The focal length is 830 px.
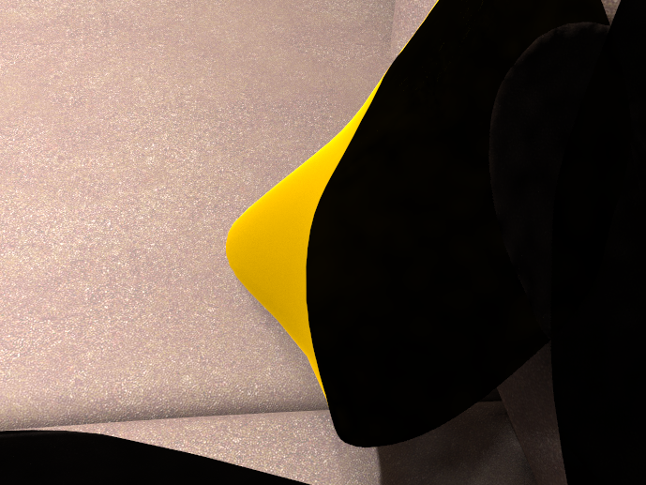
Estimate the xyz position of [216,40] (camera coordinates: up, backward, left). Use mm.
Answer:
(325, -1336, 172)

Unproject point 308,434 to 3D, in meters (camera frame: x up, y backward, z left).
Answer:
(-0.21, -0.92, 0.02)

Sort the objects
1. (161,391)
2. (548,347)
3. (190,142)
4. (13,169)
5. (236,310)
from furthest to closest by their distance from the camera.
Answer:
(190,142), (13,169), (236,310), (161,391), (548,347)

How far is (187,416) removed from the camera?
942 millimetres

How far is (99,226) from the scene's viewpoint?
1038mm

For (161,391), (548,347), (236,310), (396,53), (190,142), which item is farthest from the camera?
(396,53)

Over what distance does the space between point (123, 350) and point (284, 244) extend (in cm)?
22

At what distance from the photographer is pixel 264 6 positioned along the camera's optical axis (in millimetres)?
1452

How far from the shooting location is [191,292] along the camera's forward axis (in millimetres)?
1004

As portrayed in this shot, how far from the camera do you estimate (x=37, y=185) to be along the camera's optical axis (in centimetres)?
107

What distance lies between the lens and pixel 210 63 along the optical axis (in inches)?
50.7

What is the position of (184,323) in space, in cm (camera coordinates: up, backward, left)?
(-9, -98, 16)

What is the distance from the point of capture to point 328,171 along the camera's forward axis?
2.90 feet

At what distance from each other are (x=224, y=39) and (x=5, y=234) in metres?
0.51

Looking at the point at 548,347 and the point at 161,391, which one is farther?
the point at 161,391

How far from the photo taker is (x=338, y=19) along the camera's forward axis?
4.85ft

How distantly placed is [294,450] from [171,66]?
2.11 feet

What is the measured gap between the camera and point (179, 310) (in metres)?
0.99

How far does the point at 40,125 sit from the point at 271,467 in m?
0.57

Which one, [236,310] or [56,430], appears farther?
[236,310]

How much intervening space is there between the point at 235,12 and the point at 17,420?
800 millimetres

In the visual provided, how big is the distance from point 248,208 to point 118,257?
0.56ft

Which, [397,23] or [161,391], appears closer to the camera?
[161,391]
